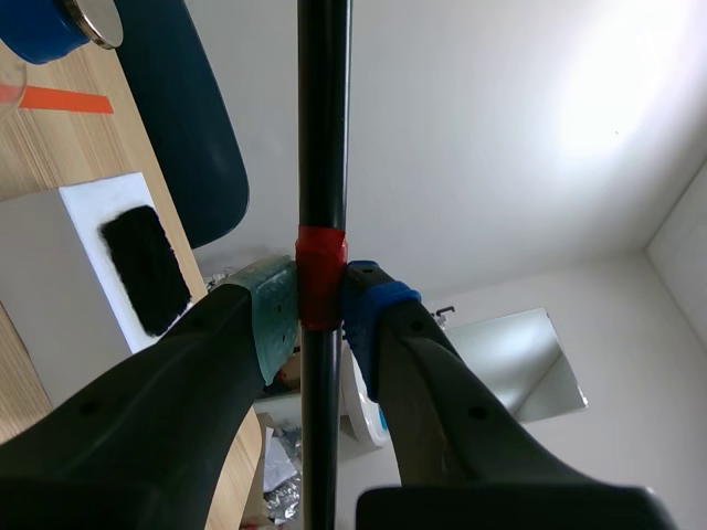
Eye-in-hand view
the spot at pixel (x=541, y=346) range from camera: 2.60 m.
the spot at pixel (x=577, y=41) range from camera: 1.44 m.
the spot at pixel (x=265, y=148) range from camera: 1.52 m.
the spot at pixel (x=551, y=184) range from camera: 2.03 m.
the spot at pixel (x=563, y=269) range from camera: 2.75 m.
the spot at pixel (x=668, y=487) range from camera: 2.14 m.
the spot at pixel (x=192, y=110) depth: 0.64 m.
